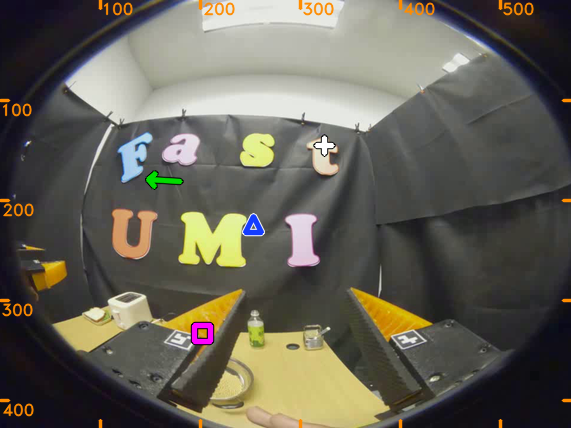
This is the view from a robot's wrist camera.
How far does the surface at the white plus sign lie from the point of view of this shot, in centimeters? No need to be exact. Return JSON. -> {"estimate_cm": 105}
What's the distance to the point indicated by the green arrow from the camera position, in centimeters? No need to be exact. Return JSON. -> {"estimate_cm": 84}
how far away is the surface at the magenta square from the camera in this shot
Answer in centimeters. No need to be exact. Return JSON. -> {"estimate_cm": 8}
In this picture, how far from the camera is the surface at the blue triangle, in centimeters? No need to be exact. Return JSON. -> {"estimate_cm": 93}
